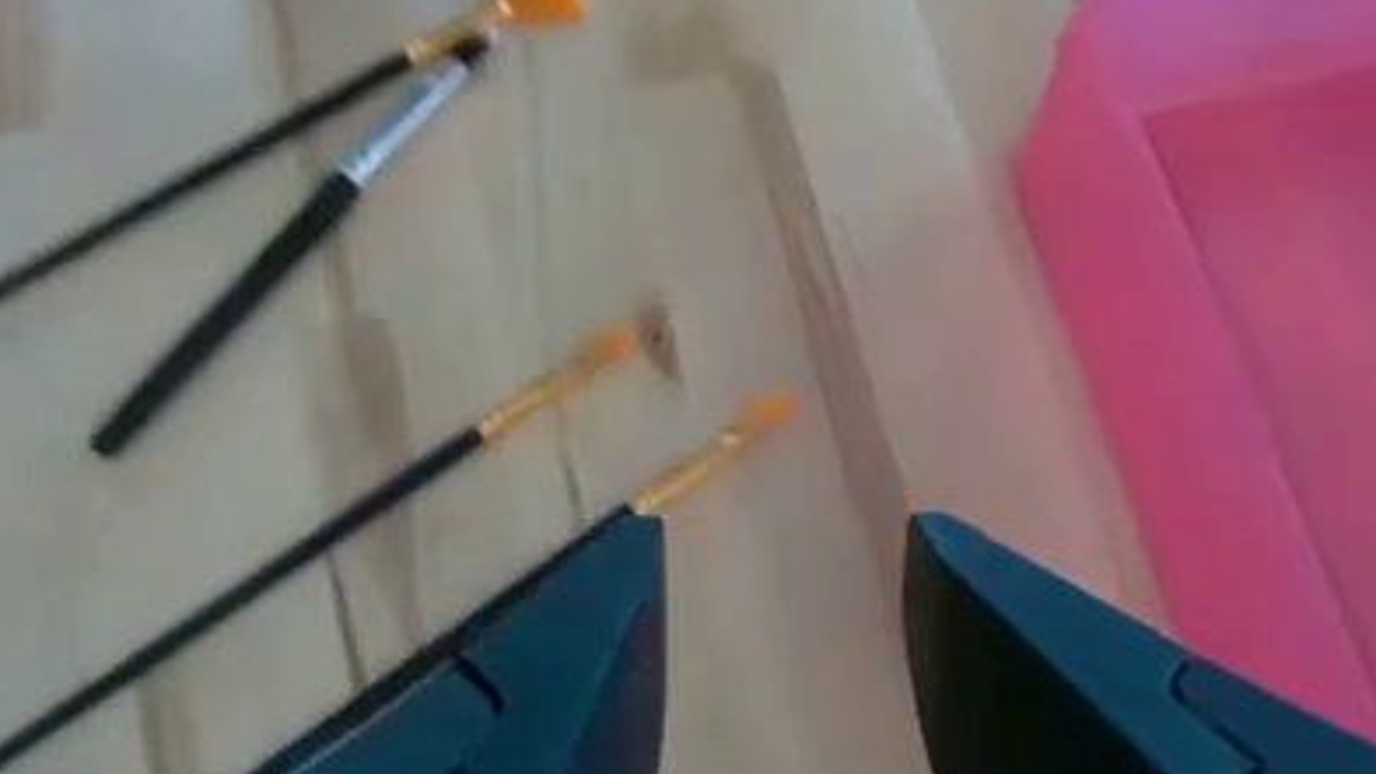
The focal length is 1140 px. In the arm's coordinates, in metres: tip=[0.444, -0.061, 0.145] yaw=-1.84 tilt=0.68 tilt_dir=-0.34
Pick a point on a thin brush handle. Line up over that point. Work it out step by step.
Thin brush handle: at (393, 68)
Going straight down, the gripper lands at: (706, 677)
Gap right in the picture ≈ -0.080 m
Gap up in the picture ≈ 0.146 m
Picture right, in the arm's axes = (cos(yaw), sin(yaw)) = (cos(-1.84), sin(-1.84)) = (-0.266, -0.964)
Picture up, in the arm's axes = (-sin(yaw), cos(yaw)) = (0.964, -0.266)
Move = gap right × picture right + gap up × picture up = -0.080 × (-0.266, -0.964) + 0.146 × (0.964, -0.266) = (0.162, 0.038) m
Target = tip + move = (0.444, -0.061) + (0.162, 0.038) = (0.606, -0.023) m
Distance to move = √(0.162² + 0.038²) = 0.166 m
Lined up before the move (within 0.02 m)? 0.166 ≥ 0.02, so no
